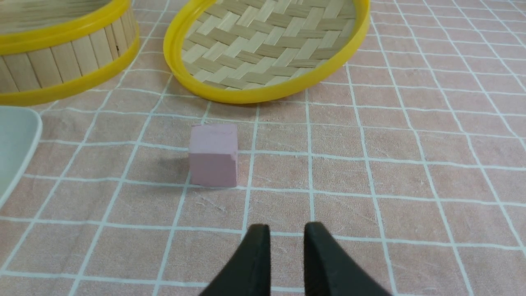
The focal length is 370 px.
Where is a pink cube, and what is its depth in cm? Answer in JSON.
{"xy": [212, 154], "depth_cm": 26.0}
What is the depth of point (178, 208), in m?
0.267
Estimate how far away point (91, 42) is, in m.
0.355
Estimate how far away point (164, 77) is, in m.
0.393
